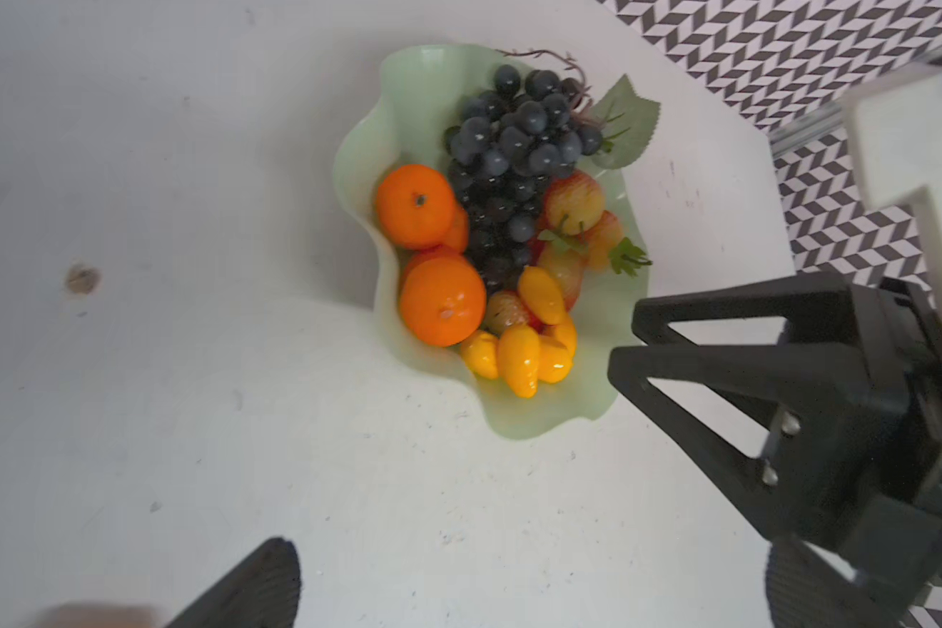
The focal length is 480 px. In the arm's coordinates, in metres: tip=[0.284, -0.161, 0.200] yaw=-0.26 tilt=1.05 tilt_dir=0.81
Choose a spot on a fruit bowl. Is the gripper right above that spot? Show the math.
Fruit bowl: at (429, 76)
Going straight down, the gripper lands at: (258, 515)
Gap right in the picture ≈ 0.036 m
Gap up in the picture ≈ 0.221 m
Picture right, in the arm's axes = (cos(yaw), sin(yaw)) = (cos(-0.26), sin(-0.26)) = (0.966, -0.257)
Picture up, in the arm's axes = (-sin(yaw), cos(yaw)) = (0.257, 0.966)
Move = gap right · picture right + gap up · picture up = 0.036 · (0.966, -0.257) + 0.221 · (0.257, 0.966) = (0.092, 0.204) m
Target = tip + move = (0.284, -0.161) + (0.092, 0.204) = (0.376, 0.043) m
Length of the move = √(0.092² + 0.204²) = 0.224 m
Lined up (within 0.02 m)? 0.224 ≥ 0.02, so no
